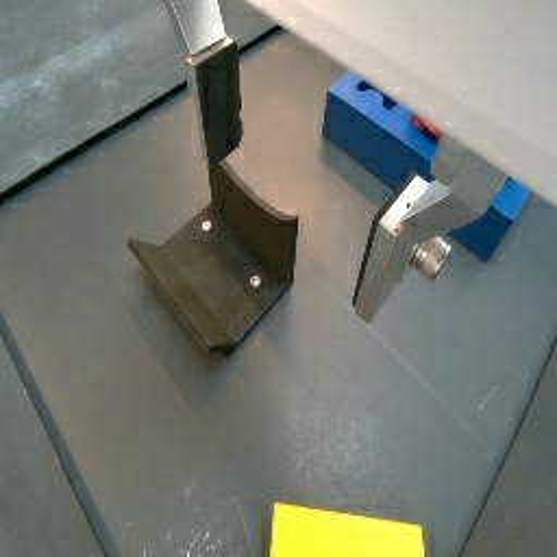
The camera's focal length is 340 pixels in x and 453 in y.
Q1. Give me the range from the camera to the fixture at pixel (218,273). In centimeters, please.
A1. Estimated at 33.9 cm.

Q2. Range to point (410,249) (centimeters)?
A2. 11.1 cm.

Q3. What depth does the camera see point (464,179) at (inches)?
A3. The depth is 3.4 in.

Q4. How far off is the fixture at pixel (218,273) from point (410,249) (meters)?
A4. About 0.249 m apart.

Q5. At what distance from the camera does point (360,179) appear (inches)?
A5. The depth is 16.3 in.

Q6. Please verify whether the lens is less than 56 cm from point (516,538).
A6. Yes.

